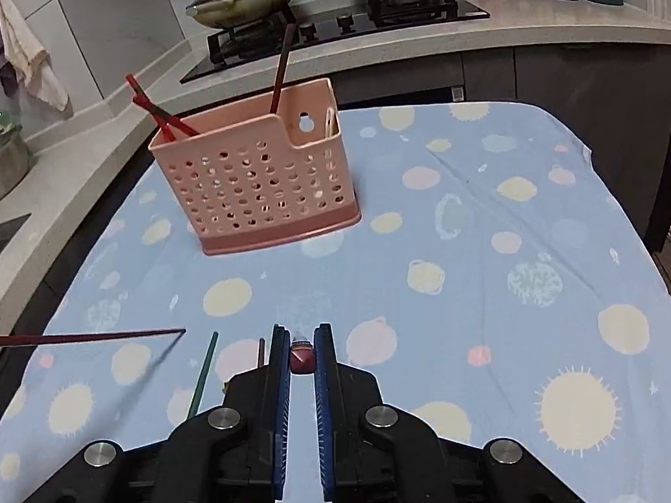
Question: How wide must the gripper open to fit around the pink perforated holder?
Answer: About 0.179 m.

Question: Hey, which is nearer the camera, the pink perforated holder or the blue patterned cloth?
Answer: The blue patterned cloth.

